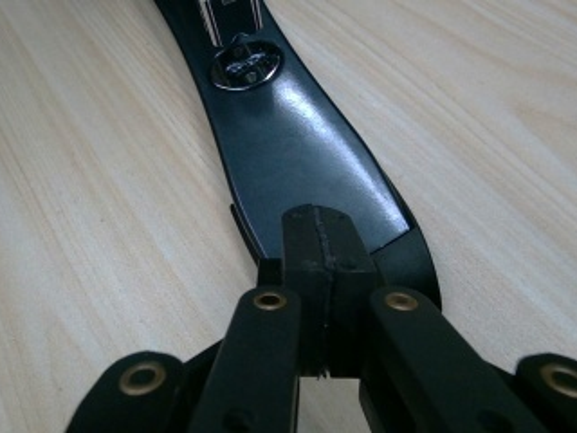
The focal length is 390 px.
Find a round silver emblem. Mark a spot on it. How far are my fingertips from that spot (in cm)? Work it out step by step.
Where the fingertips would meet: pixel (310, 239), depth ≈ 11.2 cm
Round silver emblem: pixel (247, 64), depth ≈ 14.7 cm
Forward = object depth - fingertip depth = 14.7 - 11.2 = 3.5 cm
Right of the fingertips ≈ -2.0 cm
Down from the fingertips ≈ -6.4 cm
Distance = sqrt(forward^2 + right^2 + down^2) = sqrt(3.5^2 + (-2.0)^2 + (-6.4)^2) = 7.6 cm
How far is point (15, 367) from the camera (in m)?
0.12
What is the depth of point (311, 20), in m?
0.17
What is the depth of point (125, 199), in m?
0.14
